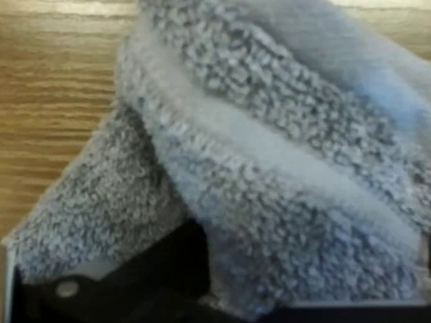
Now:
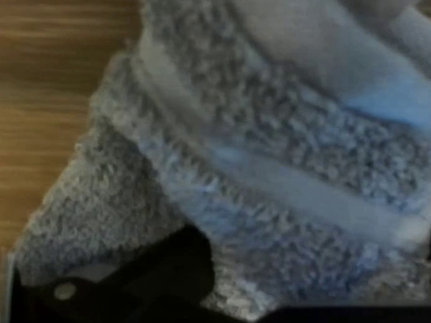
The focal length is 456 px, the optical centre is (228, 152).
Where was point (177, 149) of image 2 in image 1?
moved
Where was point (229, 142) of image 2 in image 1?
moved
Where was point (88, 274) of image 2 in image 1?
on the gripper
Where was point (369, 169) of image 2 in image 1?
moved
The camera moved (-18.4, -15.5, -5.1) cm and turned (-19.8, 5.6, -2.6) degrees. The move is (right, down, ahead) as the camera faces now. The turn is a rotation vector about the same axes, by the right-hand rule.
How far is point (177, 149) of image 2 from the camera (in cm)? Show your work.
Match in image 1: it moved, so can't triangulate
Depth: about 11.2 cm
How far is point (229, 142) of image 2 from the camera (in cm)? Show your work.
Match in image 1: it moved, so can't triangulate
Depth: about 11.1 cm
